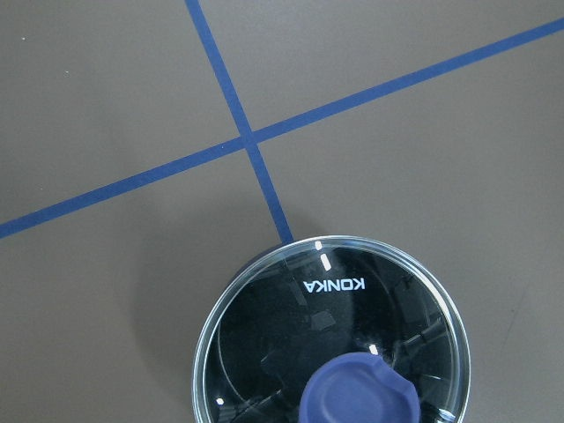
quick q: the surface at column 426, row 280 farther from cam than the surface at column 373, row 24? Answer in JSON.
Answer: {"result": false}
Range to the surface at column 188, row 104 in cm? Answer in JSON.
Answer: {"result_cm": 32.7}
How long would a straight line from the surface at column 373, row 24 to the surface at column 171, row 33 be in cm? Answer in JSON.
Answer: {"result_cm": 16.7}
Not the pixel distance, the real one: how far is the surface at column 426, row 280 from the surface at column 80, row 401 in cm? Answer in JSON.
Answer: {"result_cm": 27.6}
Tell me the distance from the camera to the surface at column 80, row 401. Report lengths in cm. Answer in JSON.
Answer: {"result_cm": 31.7}
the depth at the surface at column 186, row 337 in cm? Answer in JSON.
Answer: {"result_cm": 32.7}
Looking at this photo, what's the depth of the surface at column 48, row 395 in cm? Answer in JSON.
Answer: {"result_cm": 31.5}
